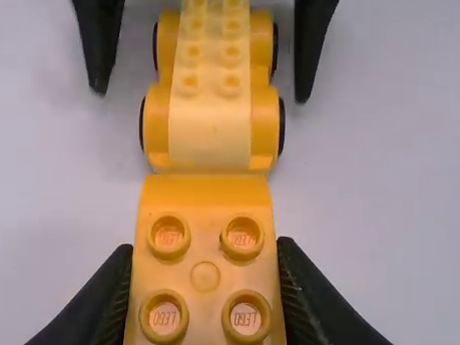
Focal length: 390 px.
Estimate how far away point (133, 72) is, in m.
0.210
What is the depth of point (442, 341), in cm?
13.6
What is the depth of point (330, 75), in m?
0.204
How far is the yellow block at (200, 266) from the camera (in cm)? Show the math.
Real size ≈ 3.0 cm
Edge pixels: (133, 266), (277, 266)
Apparent size = 277 − 133 = 144 px
Depth = focal length × real size ÷ apparent size = 390 × 3.0 ÷ 144 = 8.1 cm
